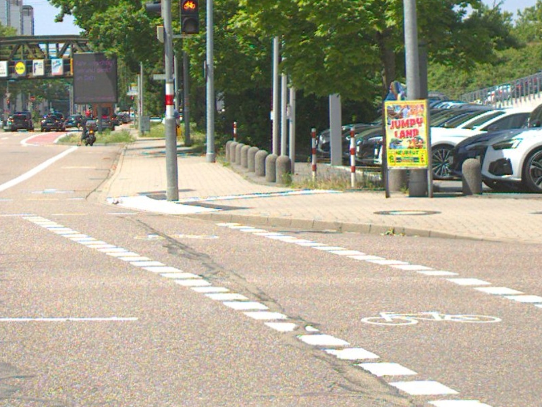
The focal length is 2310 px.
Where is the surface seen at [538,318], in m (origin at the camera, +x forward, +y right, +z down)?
(15.07, 1.72, 0.73)

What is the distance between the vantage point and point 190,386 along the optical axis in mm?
11746

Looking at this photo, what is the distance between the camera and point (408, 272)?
738 inches

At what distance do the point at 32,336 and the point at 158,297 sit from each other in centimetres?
270

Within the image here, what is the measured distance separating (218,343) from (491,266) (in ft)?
20.7

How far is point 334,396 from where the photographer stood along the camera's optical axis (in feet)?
37.3

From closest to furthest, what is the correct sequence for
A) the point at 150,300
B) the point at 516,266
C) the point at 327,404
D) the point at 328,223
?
the point at 327,404 < the point at 150,300 < the point at 516,266 < the point at 328,223

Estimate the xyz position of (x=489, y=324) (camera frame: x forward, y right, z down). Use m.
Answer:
(14.71, 1.38, 0.75)

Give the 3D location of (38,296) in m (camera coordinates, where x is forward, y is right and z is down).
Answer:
(16.79, -1.69, 0.67)

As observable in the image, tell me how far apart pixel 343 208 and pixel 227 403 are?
16.6 metres

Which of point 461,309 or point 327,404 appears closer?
point 327,404

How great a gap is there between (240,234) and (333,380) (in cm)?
1263

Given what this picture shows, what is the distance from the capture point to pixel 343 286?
17.4 m

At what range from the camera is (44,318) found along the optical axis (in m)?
15.3

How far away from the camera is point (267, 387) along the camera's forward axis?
11.7m

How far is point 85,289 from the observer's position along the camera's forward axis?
1737 cm

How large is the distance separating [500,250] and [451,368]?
29.9 ft

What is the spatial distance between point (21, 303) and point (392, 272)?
3776mm

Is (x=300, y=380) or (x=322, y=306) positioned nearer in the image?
(x=300, y=380)

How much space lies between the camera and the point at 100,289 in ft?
57.0

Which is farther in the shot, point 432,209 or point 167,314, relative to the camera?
point 432,209

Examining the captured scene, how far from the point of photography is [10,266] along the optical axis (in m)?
19.8

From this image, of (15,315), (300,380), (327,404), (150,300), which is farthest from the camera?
(150,300)
